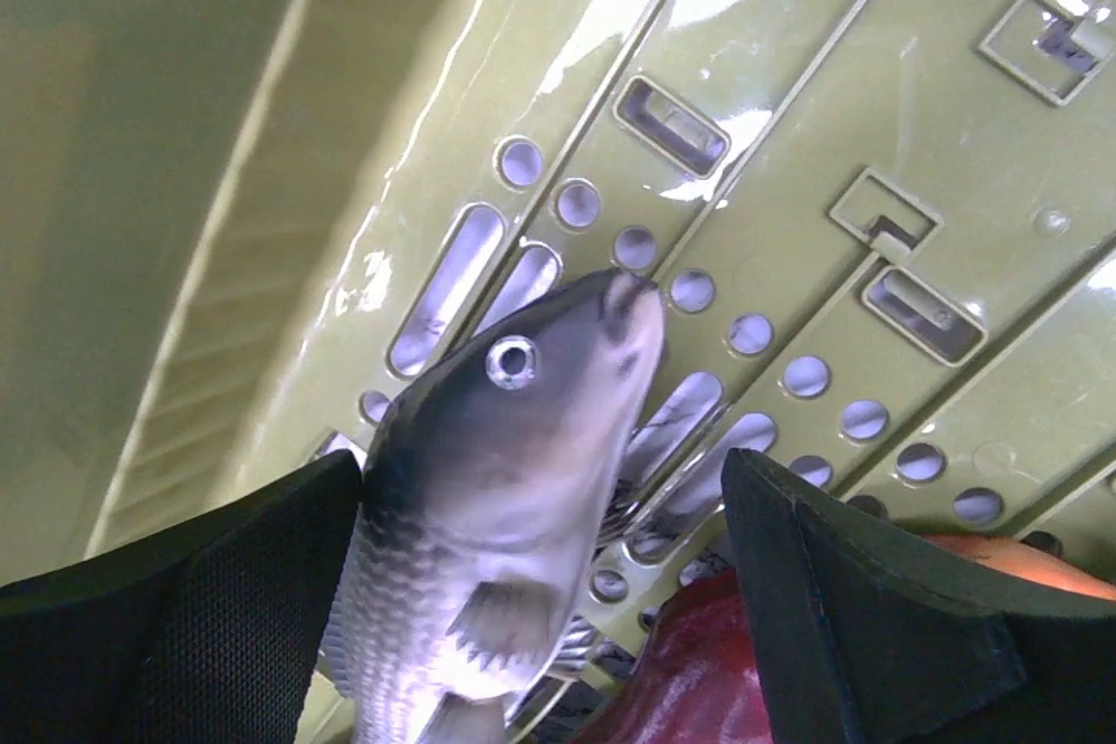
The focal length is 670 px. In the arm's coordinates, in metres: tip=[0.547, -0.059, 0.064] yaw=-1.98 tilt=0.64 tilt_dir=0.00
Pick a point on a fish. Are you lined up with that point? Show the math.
Fish: pixel (506, 430)
Going straight down, the gripper lands at: (540, 463)
Gap right in the picture ~ 0.001 m
Gap up in the picture ~ 0.016 m
Picture right, in the arm's axes = (cos(yaw), sin(yaw)) = (cos(-1.98), sin(-1.98)) = (-0.398, -0.917)
Picture up, in the arm's axes = (-sin(yaw), cos(yaw)) = (0.917, -0.398)
Move = gap right * picture right + gap up * picture up = 0.001 * (-0.398, -0.917) + 0.016 * (0.917, -0.398) = (0.014, -0.007) m
New position = tip + move = (0.547, -0.059) + (0.014, -0.007) = (0.561, -0.066) m
Distance to move = sqrt(0.014**2 + (-0.007)**2) = 0.016 m
Lined up (within 0.02 m)? 0.016 < 0.02, so yes
